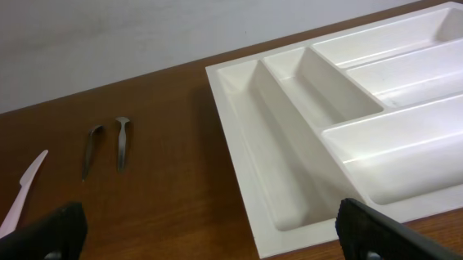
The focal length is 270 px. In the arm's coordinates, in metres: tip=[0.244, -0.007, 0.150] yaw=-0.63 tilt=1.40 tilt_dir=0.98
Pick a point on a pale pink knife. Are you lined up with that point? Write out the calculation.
Pale pink knife: at (6, 226)
Where the gripper would land if lowered straight down: below the image
Gap right in the image ~ -0.303 m
Gap up in the image ~ 0.132 m
Image right, in the arm's axes = (cos(yaw), sin(yaw)) = (cos(-0.63), sin(-0.63)) = (0.808, -0.589)
Image up, in the arm's axes = (-sin(yaw), cos(yaw)) = (0.589, 0.808)
Move = gap right * image right + gap up * image up = -0.303 * (0.808, -0.589) + 0.132 * (0.589, 0.808) = (-0.167, 0.285) m
New position = tip + move = (0.244, -0.007) + (-0.167, 0.285) = (0.077, 0.278) m
Distance to move = sqrt((-0.167)**2 + 0.285**2) = 0.330 m
Lined up (within 0.02 m)? 0.330 >= 0.02, so no
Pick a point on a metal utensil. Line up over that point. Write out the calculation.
Metal utensil: at (123, 119)
Where the gripper would land if lowered straight down: below the image
Gap right in the image ~ -0.199 m
Gap up in the image ~ 0.327 m
Image right, in the arm's axes = (cos(yaw), sin(yaw)) = (cos(-0.63), sin(-0.63)) = (0.808, -0.589)
Image up, in the arm's axes = (-sin(yaw), cos(yaw)) = (0.589, 0.808)
Move = gap right * image right + gap up * image up = -0.199 * (0.808, -0.589) + 0.327 * (0.589, 0.808) = (0.032, 0.381) m
New position = tip + move = (0.244, -0.007) + (0.032, 0.381) = (0.276, 0.374) m
Distance to move = sqrt(0.032**2 + 0.381**2) = 0.382 m
Already lined up (within 0.02 m)? 0.382 >= 0.02, so no
